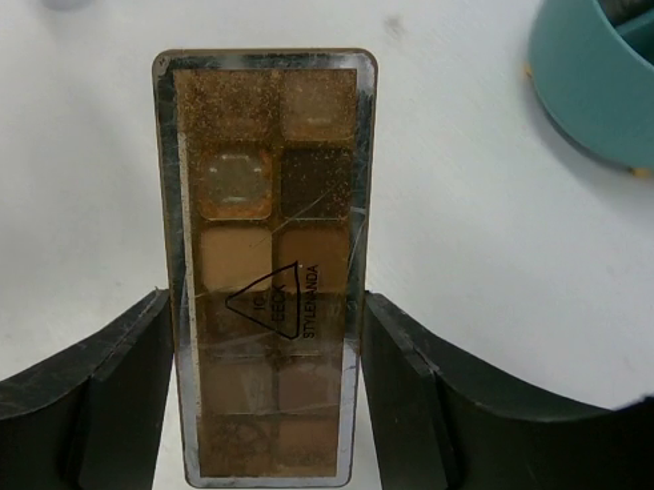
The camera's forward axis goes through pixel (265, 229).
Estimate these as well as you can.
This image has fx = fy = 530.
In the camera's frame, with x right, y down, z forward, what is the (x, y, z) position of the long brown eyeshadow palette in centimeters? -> 0.0, -2.3, 12.5
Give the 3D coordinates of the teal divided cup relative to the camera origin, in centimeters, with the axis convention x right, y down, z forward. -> 16.8, -7.2, 25.7
